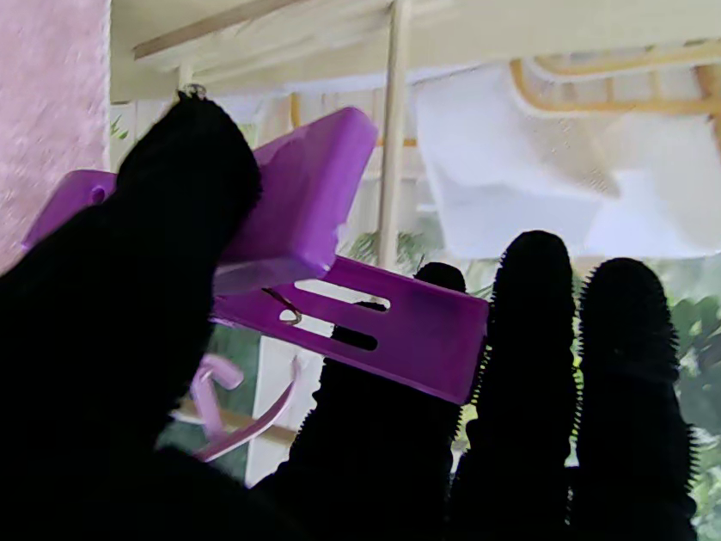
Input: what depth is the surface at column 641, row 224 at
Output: It's 19.0in away.
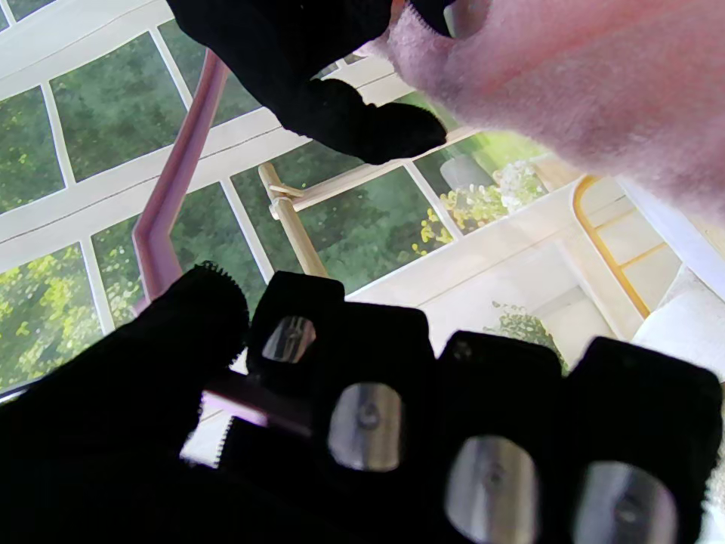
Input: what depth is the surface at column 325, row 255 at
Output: It's 18.7in away.
